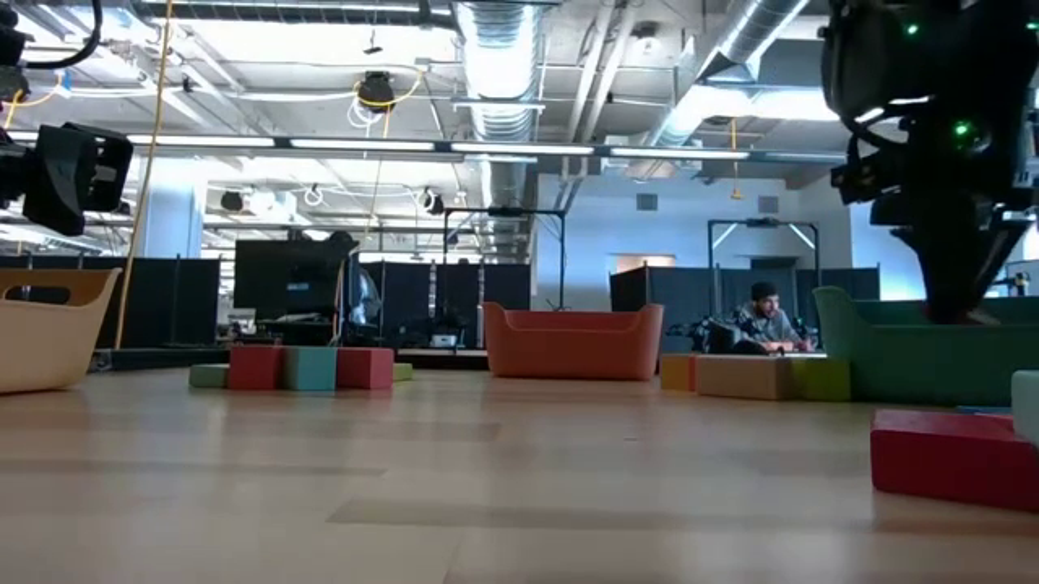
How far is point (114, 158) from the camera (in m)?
0.353
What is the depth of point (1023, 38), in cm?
32.9
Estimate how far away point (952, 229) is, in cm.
31.2
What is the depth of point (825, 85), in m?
0.362
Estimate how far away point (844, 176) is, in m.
0.398
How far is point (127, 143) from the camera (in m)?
0.353
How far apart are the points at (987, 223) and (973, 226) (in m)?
0.008
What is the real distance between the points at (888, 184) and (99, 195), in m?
0.566
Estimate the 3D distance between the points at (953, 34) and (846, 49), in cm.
5.5
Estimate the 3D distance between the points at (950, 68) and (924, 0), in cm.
5.3
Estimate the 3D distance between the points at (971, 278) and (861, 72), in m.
0.158
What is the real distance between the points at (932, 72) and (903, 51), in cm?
3.0
